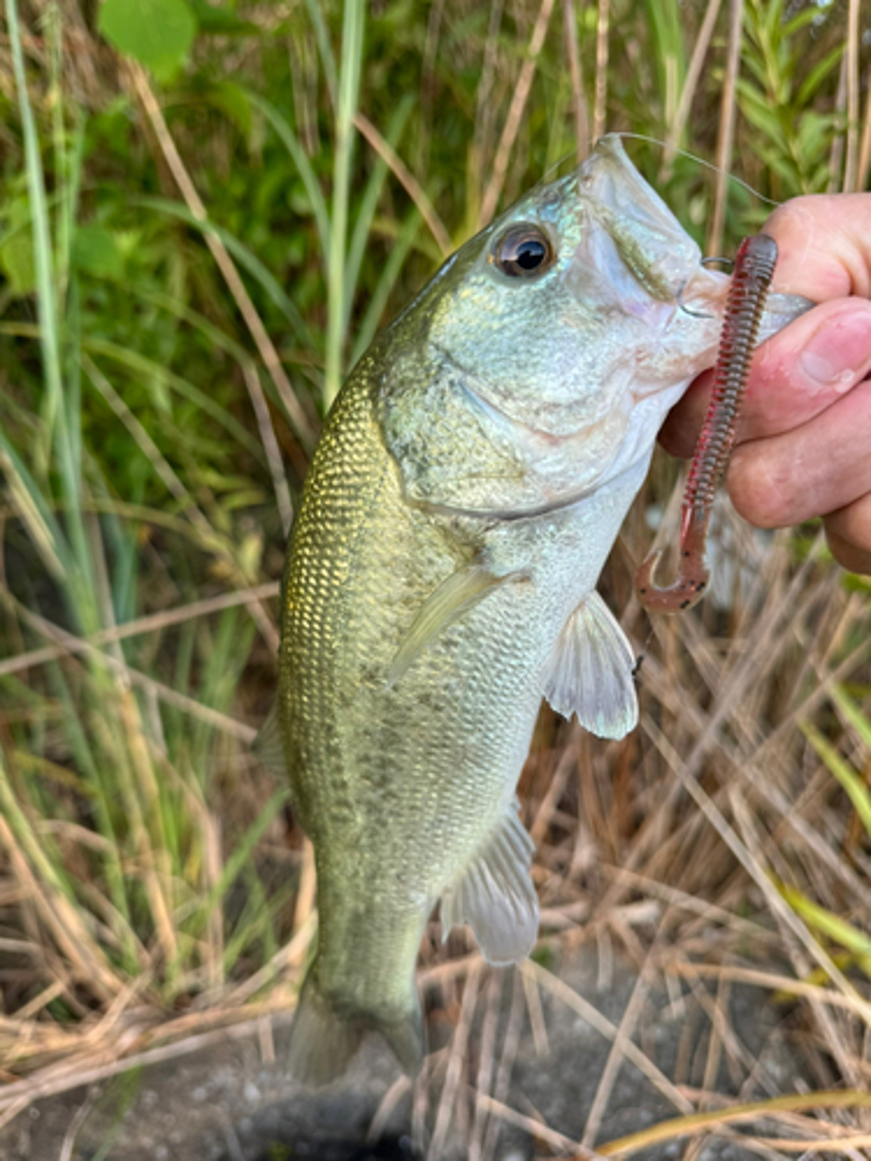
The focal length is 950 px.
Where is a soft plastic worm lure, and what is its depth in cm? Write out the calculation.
Location: (714, 430)
Edges: (667, 611), (765, 235)
Size in pixels = sqrt((765 - 667)^2 + (611 - 235)^2) = 389 px
True size: about 8.8 cm
Distance from the camera = focal length * true size / size in pixels = 950 * 8.8 / 389 = 21.5 cm
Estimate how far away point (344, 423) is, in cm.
25.9
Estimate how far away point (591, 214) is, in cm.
22.8
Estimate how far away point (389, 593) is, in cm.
25.2
